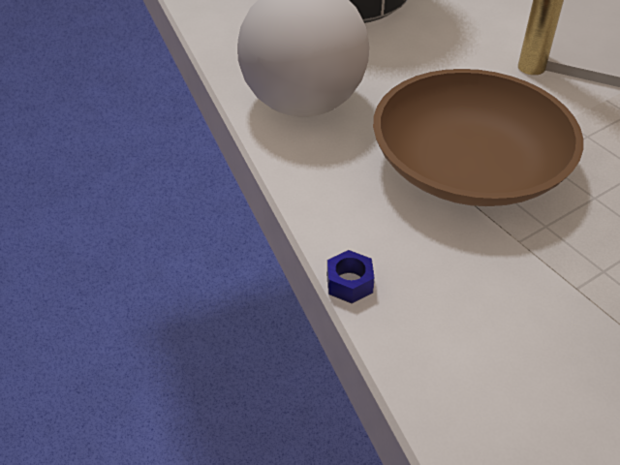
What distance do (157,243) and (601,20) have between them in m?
0.879

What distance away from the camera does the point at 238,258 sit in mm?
1157

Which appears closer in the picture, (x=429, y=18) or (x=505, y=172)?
(x=505, y=172)

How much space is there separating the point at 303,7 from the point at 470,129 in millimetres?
89

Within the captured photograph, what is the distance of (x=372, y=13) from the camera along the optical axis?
15.56 inches

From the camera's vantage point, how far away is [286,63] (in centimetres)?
30.8

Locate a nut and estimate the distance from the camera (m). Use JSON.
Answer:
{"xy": [353, 266], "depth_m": 0.279}

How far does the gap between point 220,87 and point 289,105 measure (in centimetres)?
5.4

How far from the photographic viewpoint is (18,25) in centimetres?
161.3

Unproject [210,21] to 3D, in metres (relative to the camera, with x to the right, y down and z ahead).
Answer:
(-0.052, -0.110, 0.403)

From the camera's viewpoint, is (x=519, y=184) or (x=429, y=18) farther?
(x=429, y=18)

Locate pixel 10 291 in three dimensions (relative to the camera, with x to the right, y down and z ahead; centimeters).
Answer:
(-43.1, 8.4, 110.9)

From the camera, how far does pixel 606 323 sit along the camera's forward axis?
266 millimetres

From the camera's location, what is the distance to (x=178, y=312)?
3.556 ft

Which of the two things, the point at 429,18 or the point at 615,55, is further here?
the point at 429,18

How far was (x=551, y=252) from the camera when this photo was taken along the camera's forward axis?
0.947 ft

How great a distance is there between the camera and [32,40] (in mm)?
1574

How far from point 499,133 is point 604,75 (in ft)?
0.234
